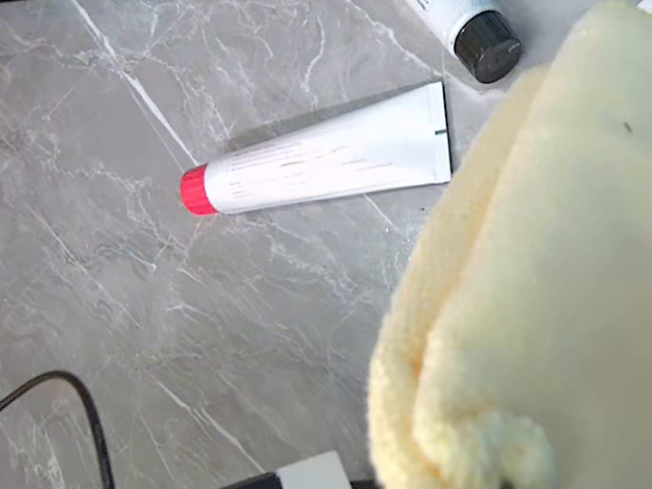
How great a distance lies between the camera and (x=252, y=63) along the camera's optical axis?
1.407 feet

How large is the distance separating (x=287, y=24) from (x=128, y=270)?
0.614 feet

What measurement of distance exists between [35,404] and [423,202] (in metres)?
0.333

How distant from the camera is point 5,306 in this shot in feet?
1.867

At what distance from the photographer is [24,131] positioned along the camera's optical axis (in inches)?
22.53

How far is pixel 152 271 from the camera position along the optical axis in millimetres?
473

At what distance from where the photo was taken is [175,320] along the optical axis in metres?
0.458

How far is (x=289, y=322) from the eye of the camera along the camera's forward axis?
401 mm

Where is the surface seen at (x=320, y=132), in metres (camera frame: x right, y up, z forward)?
(-0.001, 0.059, 0.377)

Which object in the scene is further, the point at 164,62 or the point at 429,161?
the point at 164,62

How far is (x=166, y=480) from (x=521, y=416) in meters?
0.398

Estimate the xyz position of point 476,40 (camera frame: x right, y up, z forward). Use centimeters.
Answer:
(7.0, 8.8, 29.8)

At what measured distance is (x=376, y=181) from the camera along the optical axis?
36.1 centimetres

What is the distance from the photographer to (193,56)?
46.1 cm

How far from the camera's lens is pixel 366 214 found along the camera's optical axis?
37.0cm

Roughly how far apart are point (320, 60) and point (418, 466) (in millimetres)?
335

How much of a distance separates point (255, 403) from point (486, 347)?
336mm

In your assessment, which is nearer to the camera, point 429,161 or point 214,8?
point 429,161

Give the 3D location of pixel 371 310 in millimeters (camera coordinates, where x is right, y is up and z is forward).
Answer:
(27, -32, 366)

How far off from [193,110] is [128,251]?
0.099m
